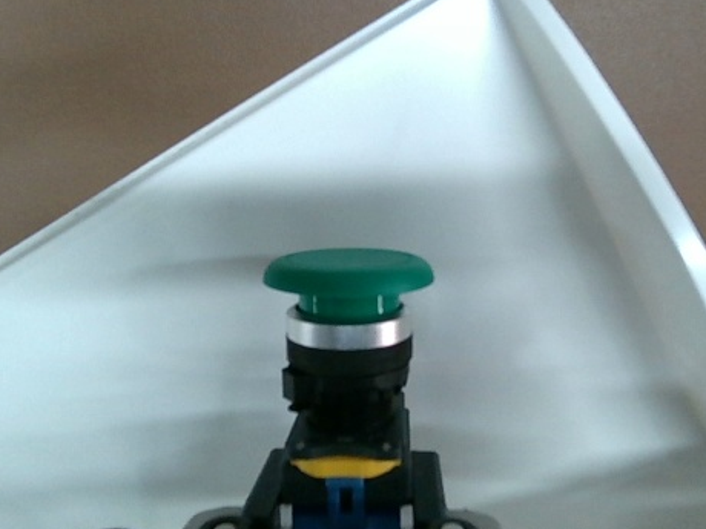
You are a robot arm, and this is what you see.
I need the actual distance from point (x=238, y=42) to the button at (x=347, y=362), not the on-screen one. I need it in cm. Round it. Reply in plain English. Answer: 16 centimetres or so.
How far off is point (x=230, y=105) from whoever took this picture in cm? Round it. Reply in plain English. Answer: 25 centimetres or so.
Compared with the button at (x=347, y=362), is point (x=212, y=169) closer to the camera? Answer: No.
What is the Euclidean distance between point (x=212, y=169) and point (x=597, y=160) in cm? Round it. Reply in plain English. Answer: ~15 centimetres
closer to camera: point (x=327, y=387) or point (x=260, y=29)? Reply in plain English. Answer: Closer: point (x=327, y=387)
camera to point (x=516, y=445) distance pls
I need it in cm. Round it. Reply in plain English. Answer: I'd say 24 centimetres.
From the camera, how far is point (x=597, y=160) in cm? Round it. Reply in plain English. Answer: It's roughly 22 centimetres from the lens.
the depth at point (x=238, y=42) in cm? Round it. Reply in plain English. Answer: 24 centimetres or so.
